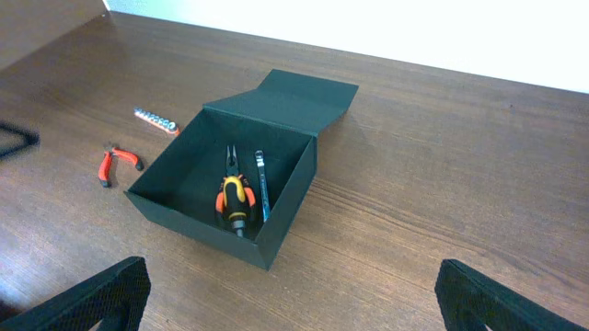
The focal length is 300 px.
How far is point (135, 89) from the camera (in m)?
0.677
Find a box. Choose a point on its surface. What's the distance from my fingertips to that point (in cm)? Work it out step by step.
Where the fingertips would meet: at (291, 274), depth ≈ 9.5 cm
Box: at (271, 119), depth ≈ 46.0 cm
Forward = object depth - fingertip depth = 46.0 - 9.5 = 36.5 cm
Right of the fingertips ≈ -3.2 cm
Down from the fingertips ≈ -10.5 cm
Total distance = sqrt(forward^2 + right^2 + down^2) = sqrt(36.5^2 + (-3.2)^2 + (-10.5)^2) = 38.1 cm
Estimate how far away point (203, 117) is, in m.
0.490
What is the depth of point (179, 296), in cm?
37.8
